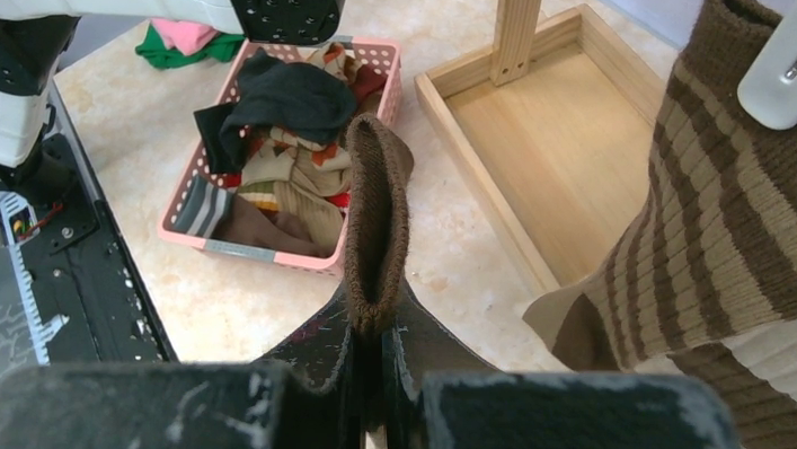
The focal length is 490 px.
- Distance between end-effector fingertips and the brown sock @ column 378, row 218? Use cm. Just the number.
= 4.2
